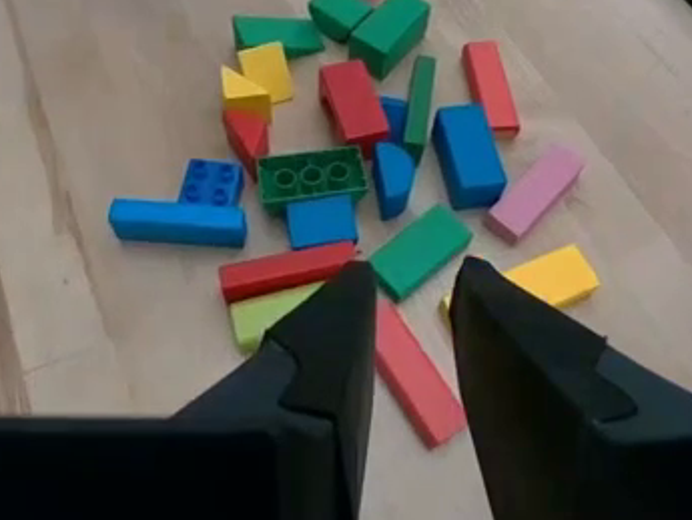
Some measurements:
Question: Suppose the pink bar and the long green block at x=424, y=65 switched positions. On which side of the long green block at x=424, y=65 would the pink bar then be, right or left?
Answer: left

Question: If this picture were rotated 90 degrees counterclockwise, which of the long green block at x=424, y=65 or the pink bar would be further left?
Answer: the long green block

Question: After spinning the image half a turn, is the pink bar on the right-hand side?
Answer: no

